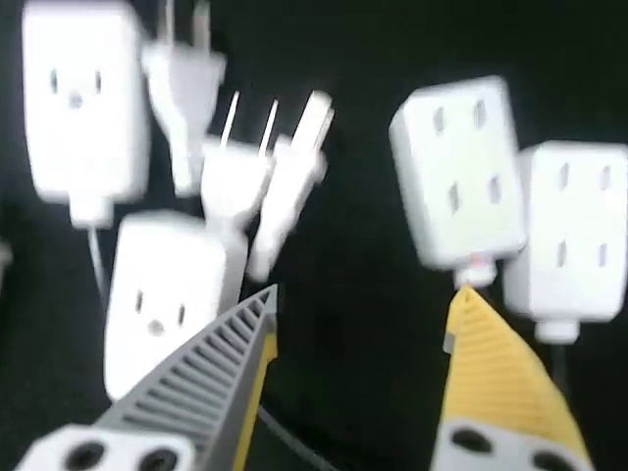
Checking: how far is the spot at (276, 142) from the spot at (505, 393) in centimeters? Just the number.
9.6

Give me the range from the camera to the plugs near (236, 167). Report lengths in centimeters. Just the number.
13.2

the socket block near (579, 236) further from lens than the spot at (236, 378)
(Y/N)
Y

Need depth of the spot at (505, 393) from the camera. Report lengths in centimeters. Just the number.
8.6

Depth of the spot at (598, 52) minus depth of the spot at (71, 159) in centimeters? Just the number.
2.4

Tell me how far it is between the plugs near (236, 167) and the socket block near (579, 236). Report lengths in centimeters. Just the number.
10.1

Give an estimate of the distance between the spot at (366, 146) and the spot at (20, 335). Report lengths in centimeters. Just the number.
12.3

What depth does the camera see the spot at (20, 335) at in centimeters? Just the number.
13.7

